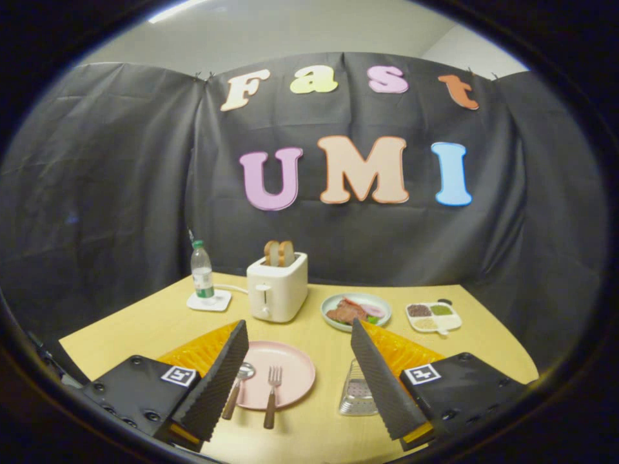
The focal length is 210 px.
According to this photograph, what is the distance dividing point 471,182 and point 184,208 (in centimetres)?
135.2

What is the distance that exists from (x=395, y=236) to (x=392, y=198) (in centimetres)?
17.0

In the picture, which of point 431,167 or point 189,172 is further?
point 189,172

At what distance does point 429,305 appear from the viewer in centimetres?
53.4

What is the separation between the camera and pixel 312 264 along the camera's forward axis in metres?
0.883

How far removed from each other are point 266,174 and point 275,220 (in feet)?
0.755

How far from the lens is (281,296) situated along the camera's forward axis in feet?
1.616

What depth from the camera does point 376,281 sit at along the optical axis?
2.721ft

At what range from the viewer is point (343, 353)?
0.391 m

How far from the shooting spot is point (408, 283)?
0.783 metres

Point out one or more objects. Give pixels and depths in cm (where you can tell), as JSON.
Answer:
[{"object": "brown wooden handle", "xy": [271, 396], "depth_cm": 25.2}, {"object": "round pink plate", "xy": [290, 367], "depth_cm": 33.8}, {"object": "silvery wire cutlery holder", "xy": [356, 394]}, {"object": "pale wooden worktop", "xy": [466, 334], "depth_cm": 38.3}, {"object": "white square coaster", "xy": [219, 301], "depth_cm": 59.2}]

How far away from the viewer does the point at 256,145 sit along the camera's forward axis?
0.872 meters

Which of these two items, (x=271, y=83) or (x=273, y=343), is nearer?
(x=273, y=343)

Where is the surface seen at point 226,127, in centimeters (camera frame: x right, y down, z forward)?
(-41.5, -61.8, 89.2)

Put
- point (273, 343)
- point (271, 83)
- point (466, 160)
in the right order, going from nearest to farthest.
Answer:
point (273, 343)
point (466, 160)
point (271, 83)

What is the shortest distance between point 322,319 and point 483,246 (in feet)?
2.484

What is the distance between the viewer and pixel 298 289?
0.563m

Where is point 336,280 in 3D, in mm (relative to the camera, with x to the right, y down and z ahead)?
(114, 236, 869)
